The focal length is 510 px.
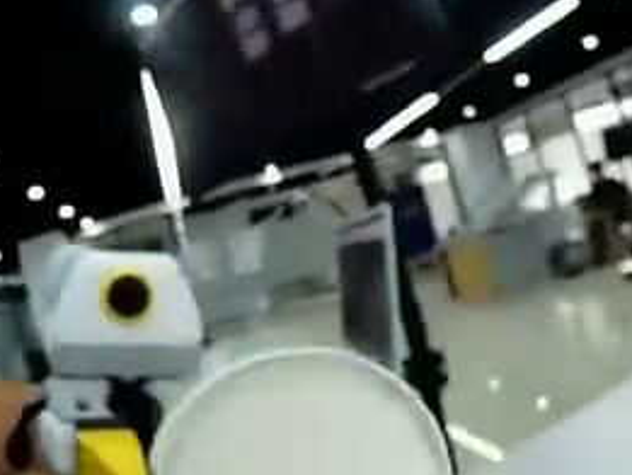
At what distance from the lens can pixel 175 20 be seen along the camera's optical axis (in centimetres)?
83.7

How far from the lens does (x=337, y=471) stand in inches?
3.31

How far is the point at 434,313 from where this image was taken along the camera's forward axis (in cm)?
576.2

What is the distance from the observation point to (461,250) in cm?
548.9

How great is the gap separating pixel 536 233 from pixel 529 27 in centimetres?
221.9

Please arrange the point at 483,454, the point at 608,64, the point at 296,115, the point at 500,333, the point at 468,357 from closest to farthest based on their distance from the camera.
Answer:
the point at 296,115 → the point at 483,454 → the point at 468,357 → the point at 500,333 → the point at 608,64

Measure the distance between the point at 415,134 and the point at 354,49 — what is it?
5.85 m

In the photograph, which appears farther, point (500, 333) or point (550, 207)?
point (550, 207)

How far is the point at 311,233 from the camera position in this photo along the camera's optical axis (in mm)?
6706

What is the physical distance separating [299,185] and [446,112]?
2149 millimetres

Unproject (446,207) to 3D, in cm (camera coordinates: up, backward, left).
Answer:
(38.4, -610.5, -158.9)

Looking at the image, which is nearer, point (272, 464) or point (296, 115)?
point (272, 464)

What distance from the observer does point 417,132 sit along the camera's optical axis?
6.25 metres

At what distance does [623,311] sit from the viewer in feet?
11.95

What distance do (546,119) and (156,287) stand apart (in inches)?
246.68

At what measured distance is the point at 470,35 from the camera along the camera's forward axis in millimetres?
4649

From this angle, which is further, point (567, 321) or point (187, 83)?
point (567, 321)

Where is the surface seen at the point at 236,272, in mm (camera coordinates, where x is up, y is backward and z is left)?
(-466, -6813, 1067)

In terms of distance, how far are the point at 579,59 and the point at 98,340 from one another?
6520 millimetres

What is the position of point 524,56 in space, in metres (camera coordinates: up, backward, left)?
(2.255, -5.686, -2.566)

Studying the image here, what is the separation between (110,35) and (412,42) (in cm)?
322.2

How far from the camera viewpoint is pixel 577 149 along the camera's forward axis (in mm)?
5431

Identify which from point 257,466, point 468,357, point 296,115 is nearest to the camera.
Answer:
point 257,466
